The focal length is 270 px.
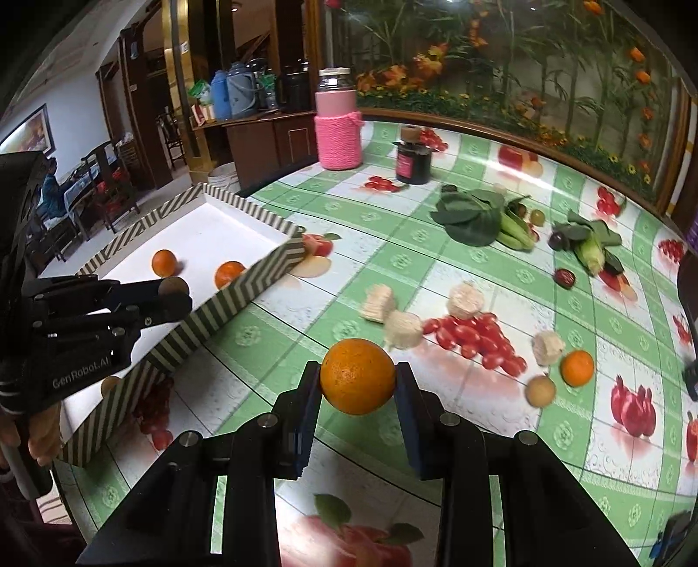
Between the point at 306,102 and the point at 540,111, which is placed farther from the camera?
the point at 306,102

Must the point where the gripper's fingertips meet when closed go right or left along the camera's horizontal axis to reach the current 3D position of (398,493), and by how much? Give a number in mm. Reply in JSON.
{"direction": "right", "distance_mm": 24}

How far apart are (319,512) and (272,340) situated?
133mm

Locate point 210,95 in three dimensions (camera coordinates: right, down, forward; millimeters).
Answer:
(-938, -1317, 1157)

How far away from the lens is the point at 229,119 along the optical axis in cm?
121.4

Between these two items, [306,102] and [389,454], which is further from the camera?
[306,102]

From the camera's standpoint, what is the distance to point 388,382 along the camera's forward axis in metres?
0.10

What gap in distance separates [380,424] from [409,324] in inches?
2.92

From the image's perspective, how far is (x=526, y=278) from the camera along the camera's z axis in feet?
0.80

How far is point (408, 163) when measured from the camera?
0.36m

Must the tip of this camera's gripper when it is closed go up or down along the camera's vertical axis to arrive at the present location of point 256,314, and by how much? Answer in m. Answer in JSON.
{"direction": "up", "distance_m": 0.024}

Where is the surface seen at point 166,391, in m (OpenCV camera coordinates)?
(-0.153, 0.074, 0.169)

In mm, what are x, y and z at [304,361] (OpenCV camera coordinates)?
(-38, 45, 192)

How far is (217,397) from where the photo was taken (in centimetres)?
16.9

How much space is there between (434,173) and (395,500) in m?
0.47

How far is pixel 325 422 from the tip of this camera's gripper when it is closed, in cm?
5.7

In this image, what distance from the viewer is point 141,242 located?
0.28 meters

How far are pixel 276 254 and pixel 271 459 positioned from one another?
0.19 m

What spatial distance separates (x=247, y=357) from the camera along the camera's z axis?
194 mm

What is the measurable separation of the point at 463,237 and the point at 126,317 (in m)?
0.31

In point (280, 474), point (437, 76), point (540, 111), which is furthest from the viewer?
point (437, 76)

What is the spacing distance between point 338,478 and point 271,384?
81mm

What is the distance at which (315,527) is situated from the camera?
11.3 cm

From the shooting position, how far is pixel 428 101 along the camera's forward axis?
932 mm

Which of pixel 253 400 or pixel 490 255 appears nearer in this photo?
pixel 253 400

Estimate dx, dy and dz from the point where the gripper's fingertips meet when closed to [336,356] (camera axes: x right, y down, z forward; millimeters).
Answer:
(-9, -13, -20)

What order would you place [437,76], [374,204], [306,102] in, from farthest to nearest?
1. [306,102]
2. [437,76]
3. [374,204]
